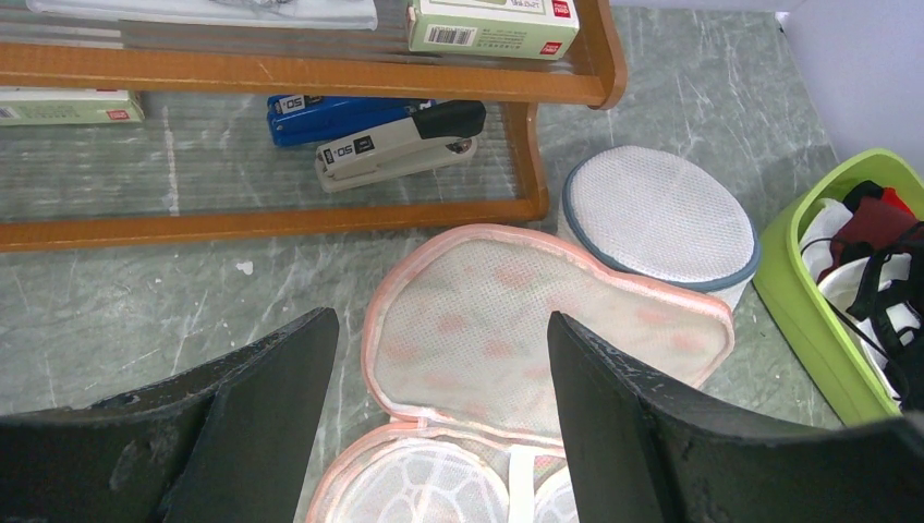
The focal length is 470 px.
Operator: Sanity check: how long is the stapler @ <425, 142> really? Tell me briefly.
Robot: Along its longest axis, the stapler @ <425, 142> measures 147 millimetres.
Operator: which is nearer, the stapler @ <425, 142> or the wooden rack
Use a full sentence.
Robot: Comparing the stapler @ <425, 142> with the wooden rack, the nearer to the camera is the wooden rack.
Operator: From the camera, how far is the laundry bag @ <649, 213>? Use a full sentence.
Robot: Looking through the camera, the laundry bag @ <649, 213> is about 392 millimetres away.
Operator: Distance between the laundry bag @ <649, 213> and the stapler @ <425, 142> please
Use a full sentence.
Robot: The actual distance between the laundry bag @ <649, 213> and the stapler @ <425, 142> is close to 197 millimetres.
